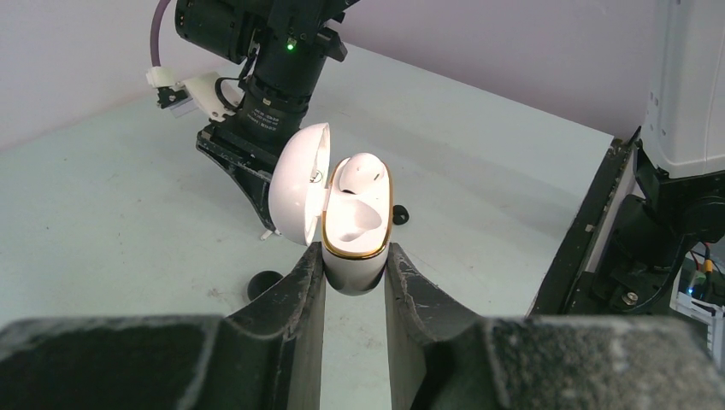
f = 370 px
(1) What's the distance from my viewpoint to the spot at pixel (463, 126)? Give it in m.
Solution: around 0.618 metres
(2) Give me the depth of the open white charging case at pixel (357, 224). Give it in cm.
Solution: around 11.9 centimetres
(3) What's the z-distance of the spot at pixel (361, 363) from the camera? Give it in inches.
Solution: around 13.2 inches
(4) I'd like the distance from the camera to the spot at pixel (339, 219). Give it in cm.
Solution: around 11.9 centimetres
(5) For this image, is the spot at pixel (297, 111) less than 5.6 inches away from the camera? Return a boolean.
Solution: false
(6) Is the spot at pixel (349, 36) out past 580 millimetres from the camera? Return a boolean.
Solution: true
